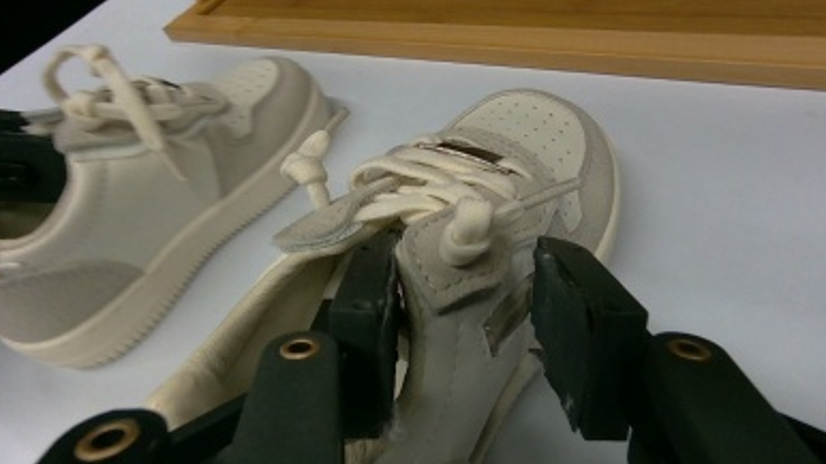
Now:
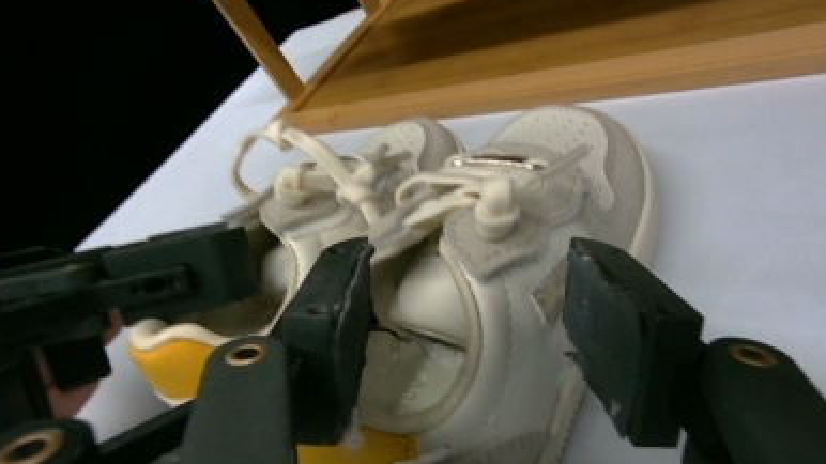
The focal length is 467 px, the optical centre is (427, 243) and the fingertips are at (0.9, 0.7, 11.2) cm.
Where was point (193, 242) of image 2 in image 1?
[35, 146]
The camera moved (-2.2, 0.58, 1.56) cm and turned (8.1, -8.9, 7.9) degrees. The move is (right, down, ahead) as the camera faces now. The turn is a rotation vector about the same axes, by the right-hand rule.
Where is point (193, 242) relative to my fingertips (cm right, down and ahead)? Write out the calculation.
Match in image 1: (35, 146)
Lens distortion: too large to triangulate
Depth by eye ≈ 12.8 cm
Right of the camera = (x − centre x) × depth / focal length = (193 − 427) × 12.8 / 467 = -6.4 cm
Down from the camera = (y − centre y) × depth / focal length = (242 − 243) × 12.8 / 467 = 0.0 cm
Offset = (right, down, depth) − fingertips = (-6.4, 0.0, 12.8) − (0.9, 0.7, 11.2) = (-7.3, -0.7, 1.6) cm
Would closing now pinch that exact spot? no
